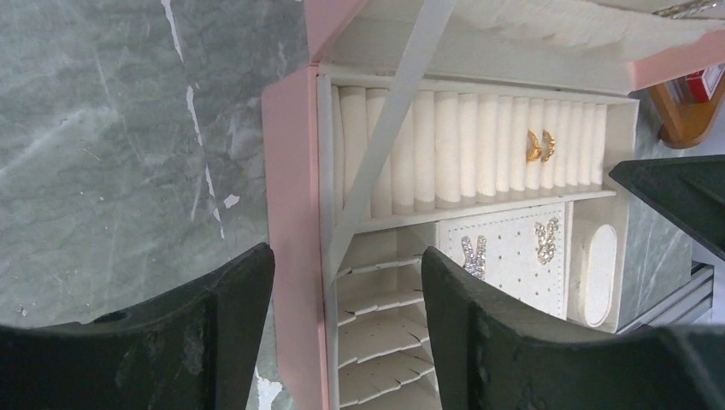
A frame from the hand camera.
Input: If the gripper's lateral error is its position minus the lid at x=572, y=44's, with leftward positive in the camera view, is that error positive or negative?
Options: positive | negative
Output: positive
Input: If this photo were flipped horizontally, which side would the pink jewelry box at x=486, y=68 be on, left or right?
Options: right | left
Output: left
